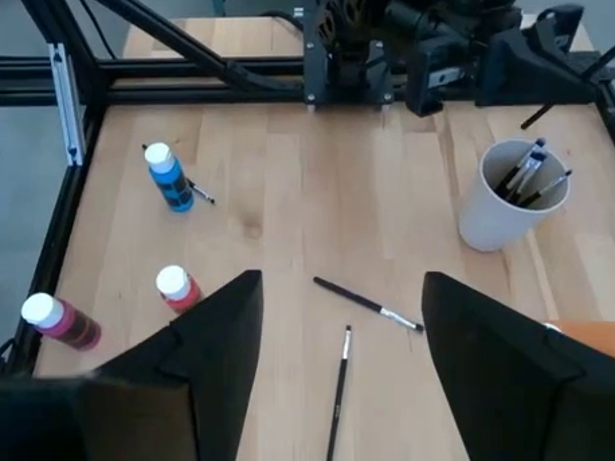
[request] does the gripper need to shift right to line up with the white cup at (494,221)
Format: JSON
[reply] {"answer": true}
